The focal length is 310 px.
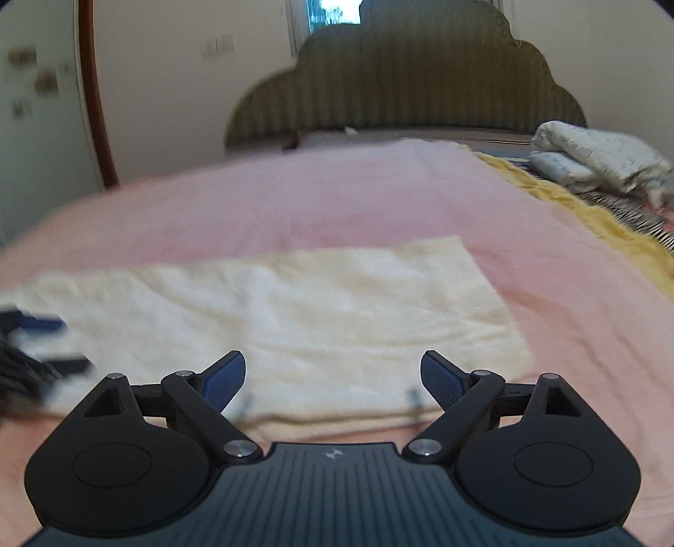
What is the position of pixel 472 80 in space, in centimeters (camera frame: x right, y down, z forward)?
(68.2, -103.8, 122.6)

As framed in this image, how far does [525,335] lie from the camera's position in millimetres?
230

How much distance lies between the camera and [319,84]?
4.039 ft

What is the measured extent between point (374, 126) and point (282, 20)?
0.723 m

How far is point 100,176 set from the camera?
4.430ft

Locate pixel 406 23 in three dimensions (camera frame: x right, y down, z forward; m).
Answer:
(0.325, -1.236, 1.062)

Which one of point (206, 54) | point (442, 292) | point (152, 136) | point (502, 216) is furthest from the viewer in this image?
point (152, 136)

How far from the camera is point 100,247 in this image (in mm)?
481

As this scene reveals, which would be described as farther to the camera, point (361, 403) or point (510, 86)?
point (510, 86)

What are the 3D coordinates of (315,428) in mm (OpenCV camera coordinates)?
(-14, 92, 187)

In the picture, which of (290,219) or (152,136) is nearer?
(290,219)

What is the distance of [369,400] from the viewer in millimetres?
202

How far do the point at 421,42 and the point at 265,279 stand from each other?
4.841ft

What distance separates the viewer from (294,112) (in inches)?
51.20

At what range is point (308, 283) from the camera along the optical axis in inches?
12.47

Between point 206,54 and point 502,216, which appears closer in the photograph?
point 502,216

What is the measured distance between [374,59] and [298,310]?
1.410 metres

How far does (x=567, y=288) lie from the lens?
27.1 centimetres

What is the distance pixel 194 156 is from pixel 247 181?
3.380 feet

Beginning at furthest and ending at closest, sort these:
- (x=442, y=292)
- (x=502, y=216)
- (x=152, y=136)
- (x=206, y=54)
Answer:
(x=152, y=136) → (x=206, y=54) → (x=502, y=216) → (x=442, y=292)

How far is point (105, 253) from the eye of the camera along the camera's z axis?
45.5 cm

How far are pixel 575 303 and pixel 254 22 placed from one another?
1646mm

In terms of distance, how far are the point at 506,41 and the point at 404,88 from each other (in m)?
0.686
